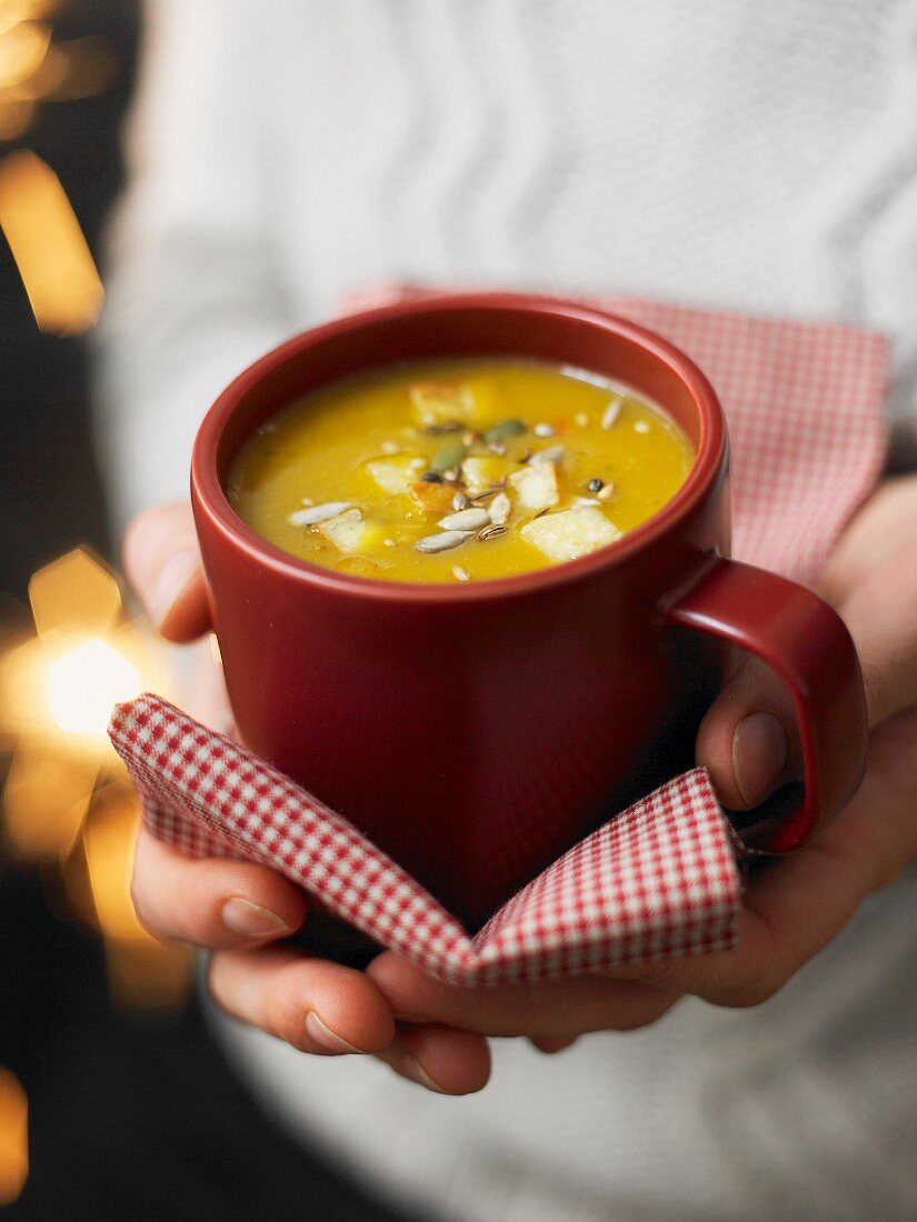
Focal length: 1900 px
> Depth to the red mug at x=520, y=650, please.
0.313 meters
> How much distance separates the camera from the mug rim at x=488, y=586?
0.308 meters
> Say how far the red mug at x=520, y=650 is from the mug rim at x=488, y=586.
0.013 meters
> Camera distance of pixel x=659, y=659?
0.329 meters
> Distance from camera: which is greater, pixel x=648, y=439 or pixel x=777, y=624?
pixel x=648, y=439
> Distance of pixel x=312, y=994 from the lens?
0.365 meters
